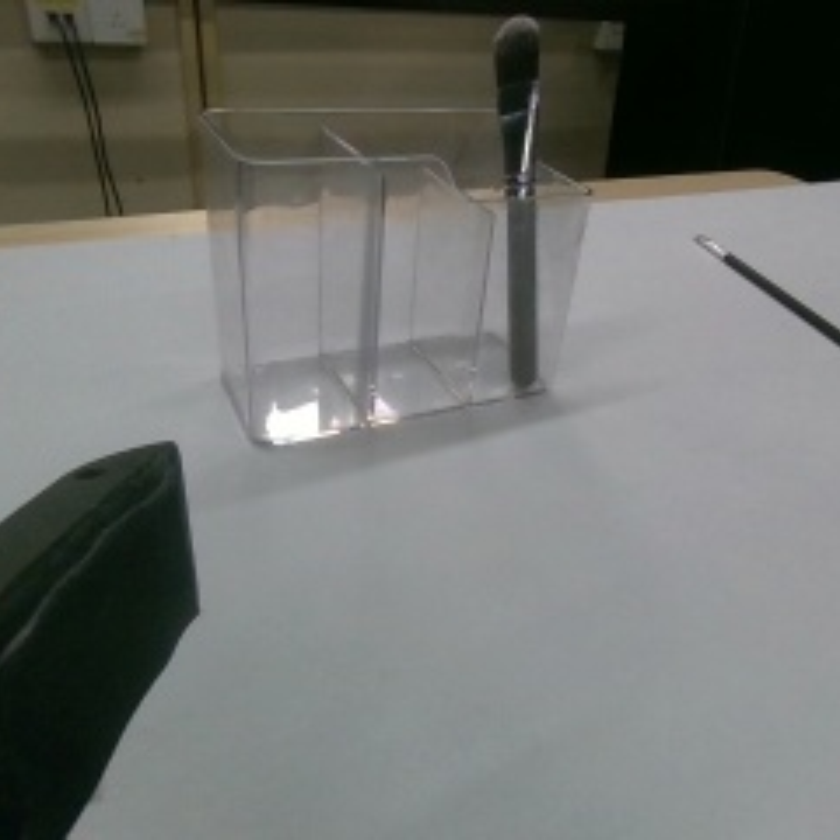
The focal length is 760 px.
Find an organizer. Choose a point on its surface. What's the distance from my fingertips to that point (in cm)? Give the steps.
Where the fingertips would meet: pixel (538, 470), depth ≈ 11.4 cm
Organizer: pixel (362, 211), depth ≈ 23.4 cm
Ahead = object depth − fingertip depth = 23.4 − 11.4 = 12.0 cm
Right of the fingertips ≈ -4.4 cm
Down from the fingertips ≈ -7.2 cm
Straight-line distance = √(ahead² + right² + down²) = √(12.0² + (-4.4)² + (-7.2)²) = 14.7 cm
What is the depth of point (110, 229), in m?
0.471
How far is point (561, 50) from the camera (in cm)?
175.1
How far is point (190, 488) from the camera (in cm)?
24.8
